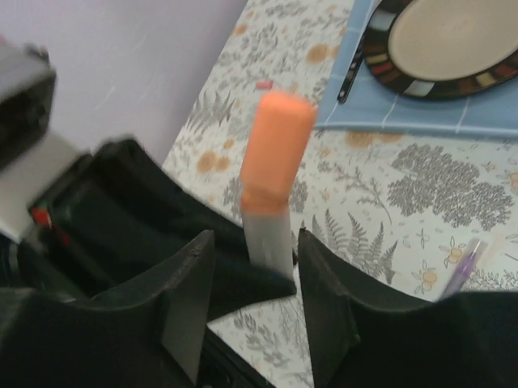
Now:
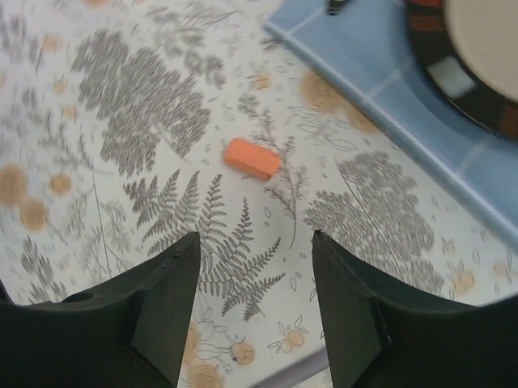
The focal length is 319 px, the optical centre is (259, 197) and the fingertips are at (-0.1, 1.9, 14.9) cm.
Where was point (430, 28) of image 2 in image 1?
[394, 76]
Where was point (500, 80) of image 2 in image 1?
[447, 74]
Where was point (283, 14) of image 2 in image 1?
[319, 117]
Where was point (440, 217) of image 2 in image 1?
[471, 154]
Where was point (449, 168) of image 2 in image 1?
[451, 126]
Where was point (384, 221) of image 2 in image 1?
[438, 177]
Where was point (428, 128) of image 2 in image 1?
[427, 117]
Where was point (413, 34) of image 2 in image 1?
[387, 84]
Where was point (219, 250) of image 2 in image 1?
[349, 250]
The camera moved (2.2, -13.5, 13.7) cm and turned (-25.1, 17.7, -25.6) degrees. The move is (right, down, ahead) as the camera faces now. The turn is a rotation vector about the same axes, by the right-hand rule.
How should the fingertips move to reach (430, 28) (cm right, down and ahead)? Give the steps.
Match in image 1: (394, 76)
Lens distortion: small
With the camera's turn undone = (394, 76) rotated by (25.1, -17.7, 25.6) degrees = (385, -28)
Parallax in y = -28 - 28 = -56 px
Pixels from centre = -28 - 197 = -225 px
Depth = (focal length * move down - pixels from centre * move ahead) / parallax = (319 * (-13.5) - (-225) * 13.7) / (-56) = (-4306.5 - (-3082.5)) / (-56) = -1224 / (-56) = 21.9 cm
Right of the camera: about 11.9 cm
Down from the camera: about -11.7 cm
From the fingertips = (right, down, depth) - fingertips = (11.9, -11.7, 21.9) - (-0.1, 1.9, 14.9) = (12.0, -13.6, 7.0) cm
Between the fingers? no
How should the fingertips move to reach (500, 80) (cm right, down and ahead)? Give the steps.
Match in image 1: (447, 74)
Lens distortion: small
With the camera's turn undone = (447, 74) rotated by (25.1, -17.7, 25.6) degrees = (426, 4)
Parallax in y = 4 - 80 = -76 px
Pixels from centre = 4 - 197 = -193 px
Depth = (focal length * move down - pixels from centre * move ahead) / parallax = (319 * (-13.5) - (-193) * 13.7) / (-76) = (-4306.5 - (-2644.1)) / (-76) = -1662.4 / (-76) = 21.9 cm
Right of the camera: about 16.8 cm
Down from the camera: about -8.2 cm
From the fingertips = (right, down, depth) - fingertips = (16.8, -8.2, 21.9) - (-0.1, 1.9, 14.9) = (16.9, -10.1, 7.0) cm
Between the fingers? no
